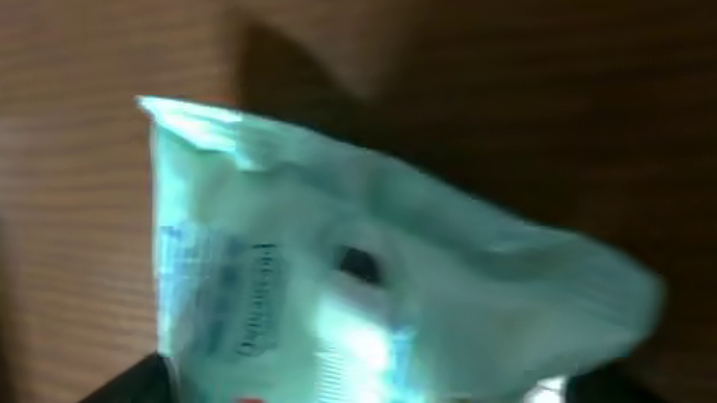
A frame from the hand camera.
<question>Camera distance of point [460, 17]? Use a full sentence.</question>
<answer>The camera sees point [460, 17] at a depth of 8.8 cm.</answer>
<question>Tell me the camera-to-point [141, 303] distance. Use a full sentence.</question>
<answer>The camera is separated from point [141, 303] by 13.7 cm.</answer>
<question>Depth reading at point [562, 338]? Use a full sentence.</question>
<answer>Point [562, 338] is at a depth of 7.9 cm.</answer>
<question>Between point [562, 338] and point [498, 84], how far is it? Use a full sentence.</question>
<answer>The actual distance between point [498, 84] and point [562, 338] is close to 4.2 cm.</answer>
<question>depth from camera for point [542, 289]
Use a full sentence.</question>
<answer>Along the camera's viewing axis, point [542, 289] is 7.9 cm out.</answer>
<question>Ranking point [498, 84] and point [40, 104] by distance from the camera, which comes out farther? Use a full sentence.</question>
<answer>Seen from the camera, of point [498, 84] and point [40, 104] the further one is point [40, 104].</answer>
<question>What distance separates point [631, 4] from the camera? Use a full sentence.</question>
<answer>From the viewpoint of this photo, point [631, 4] is 7.8 cm away.</answer>
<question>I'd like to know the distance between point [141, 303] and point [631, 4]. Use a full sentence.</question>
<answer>In the real scene, point [141, 303] and point [631, 4] are separated by 12.6 cm, point to point.</answer>
